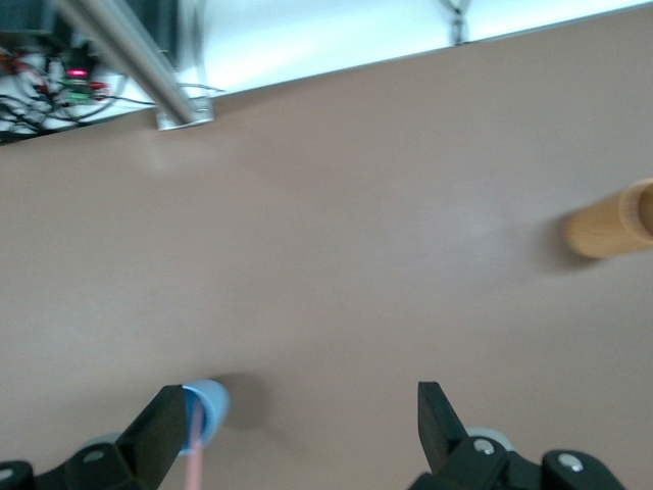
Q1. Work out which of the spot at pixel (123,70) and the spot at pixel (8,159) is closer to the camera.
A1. The spot at pixel (123,70).

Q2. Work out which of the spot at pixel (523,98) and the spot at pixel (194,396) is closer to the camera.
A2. The spot at pixel (194,396).

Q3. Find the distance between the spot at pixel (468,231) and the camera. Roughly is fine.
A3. 586 millimetres.

